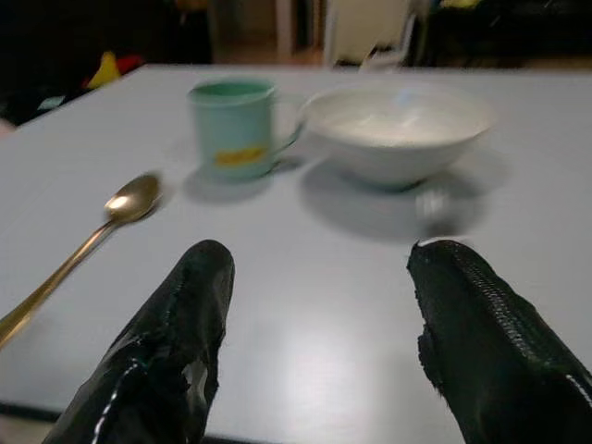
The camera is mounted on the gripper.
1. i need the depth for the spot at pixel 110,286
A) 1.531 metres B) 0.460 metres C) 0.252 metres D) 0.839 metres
C) 0.252 metres
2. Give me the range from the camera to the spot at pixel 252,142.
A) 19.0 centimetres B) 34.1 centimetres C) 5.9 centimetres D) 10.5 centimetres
B) 34.1 centimetres
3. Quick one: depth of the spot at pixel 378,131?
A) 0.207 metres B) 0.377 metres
B) 0.377 metres
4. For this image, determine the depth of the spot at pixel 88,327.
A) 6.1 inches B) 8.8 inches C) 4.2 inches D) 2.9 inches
B) 8.8 inches
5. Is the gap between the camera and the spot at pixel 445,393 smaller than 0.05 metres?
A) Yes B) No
B) No
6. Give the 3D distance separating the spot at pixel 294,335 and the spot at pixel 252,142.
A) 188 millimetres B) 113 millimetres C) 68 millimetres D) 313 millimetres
A) 188 millimetres
